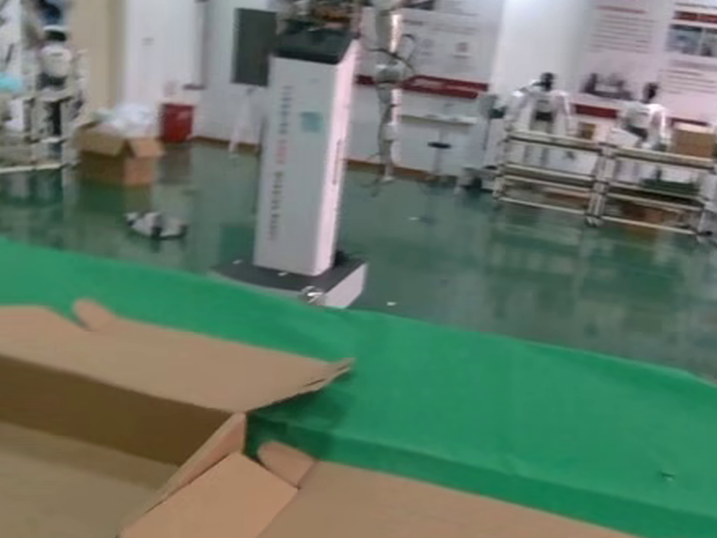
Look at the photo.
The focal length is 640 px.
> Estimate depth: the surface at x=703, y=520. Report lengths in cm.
45.8 cm
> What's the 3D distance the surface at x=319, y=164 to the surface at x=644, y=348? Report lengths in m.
1.847 m
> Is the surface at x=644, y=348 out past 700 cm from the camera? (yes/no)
No
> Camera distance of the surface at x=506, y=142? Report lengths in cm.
613.8 cm
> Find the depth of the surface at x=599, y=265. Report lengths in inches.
179.7 in
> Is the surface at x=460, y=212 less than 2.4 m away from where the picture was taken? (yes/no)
No
